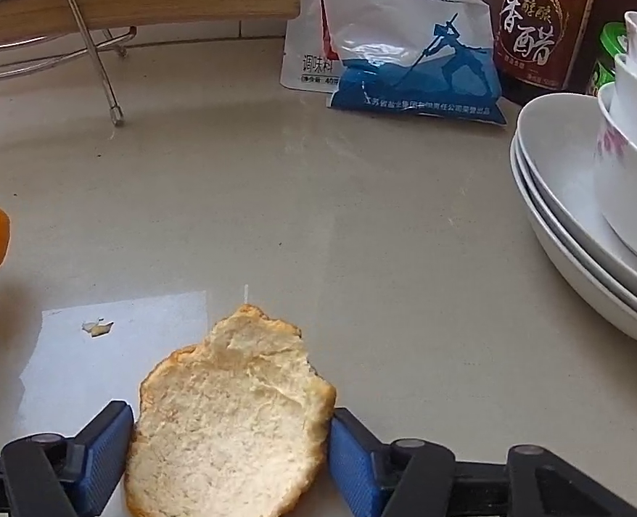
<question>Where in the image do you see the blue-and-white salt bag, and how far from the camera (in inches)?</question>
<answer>(400, 33), 12.1 in</answer>
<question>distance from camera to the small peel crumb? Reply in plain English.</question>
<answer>It's roughly 7.4 in from the lens.</answer>
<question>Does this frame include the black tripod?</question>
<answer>no</answer>
